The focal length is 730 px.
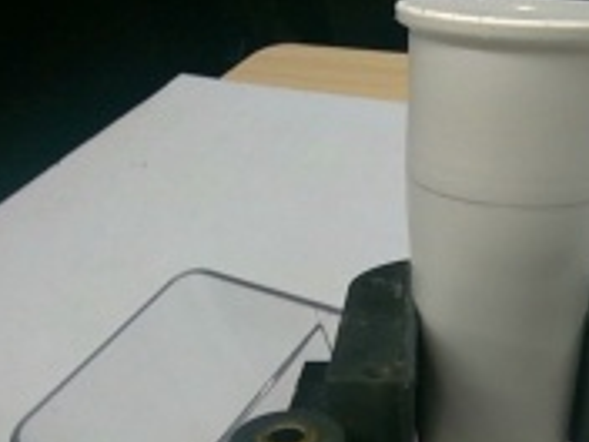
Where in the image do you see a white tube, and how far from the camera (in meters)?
(517,319), 0.082 meters

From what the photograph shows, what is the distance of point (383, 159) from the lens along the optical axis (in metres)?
0.405

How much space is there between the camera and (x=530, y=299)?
0.264 ft

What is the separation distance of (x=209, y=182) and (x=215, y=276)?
0.818ft

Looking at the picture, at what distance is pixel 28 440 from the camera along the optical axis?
16.6 cm

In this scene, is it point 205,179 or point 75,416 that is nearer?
point 75,416

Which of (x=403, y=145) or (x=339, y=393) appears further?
(x=403, y=145)

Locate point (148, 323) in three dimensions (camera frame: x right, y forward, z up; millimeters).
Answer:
(-35, 187, -25)

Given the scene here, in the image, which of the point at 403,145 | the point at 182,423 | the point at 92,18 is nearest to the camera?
the point at 182,423

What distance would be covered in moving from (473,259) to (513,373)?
0.052 feet

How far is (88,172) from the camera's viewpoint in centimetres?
48.4

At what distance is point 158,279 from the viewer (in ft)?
1.226

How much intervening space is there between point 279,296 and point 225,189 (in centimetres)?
25.2

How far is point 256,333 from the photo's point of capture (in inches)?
7.49

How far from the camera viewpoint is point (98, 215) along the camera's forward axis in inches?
17.28

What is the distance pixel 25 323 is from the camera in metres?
0.376

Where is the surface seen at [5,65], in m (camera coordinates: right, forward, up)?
(-0.361, 1.031, 0.196)

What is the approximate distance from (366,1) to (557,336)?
141.4 cm
